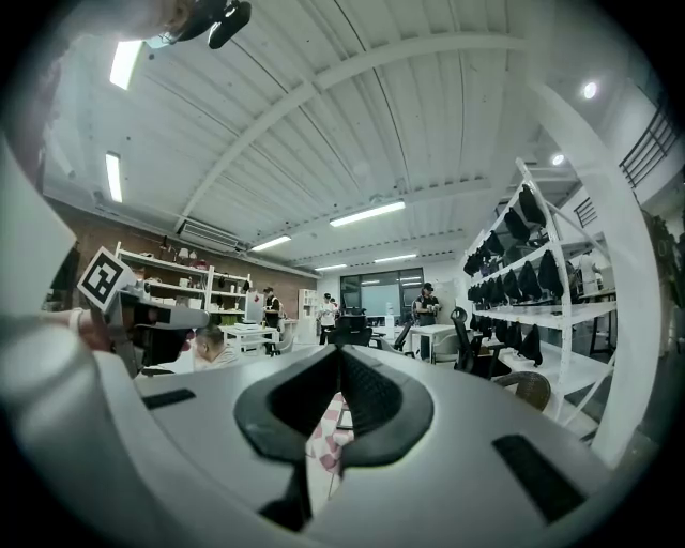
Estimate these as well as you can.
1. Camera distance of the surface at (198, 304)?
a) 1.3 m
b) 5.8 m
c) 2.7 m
c) 2.7 m
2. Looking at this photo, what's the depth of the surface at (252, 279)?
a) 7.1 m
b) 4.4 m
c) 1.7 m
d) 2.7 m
b) 4.4 m
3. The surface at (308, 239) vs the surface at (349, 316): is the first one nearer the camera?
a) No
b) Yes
a) No
